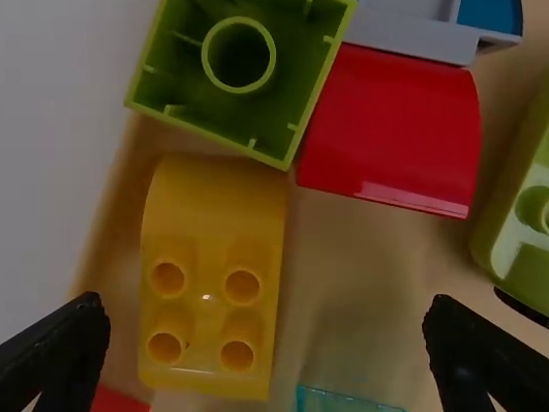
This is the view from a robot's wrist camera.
| the yellow block seen at (212, 275) side relative to gripper (left/right) | left |
| the green block seen at (319, 53) distance (gripper tips) (millimetres) | 61 |
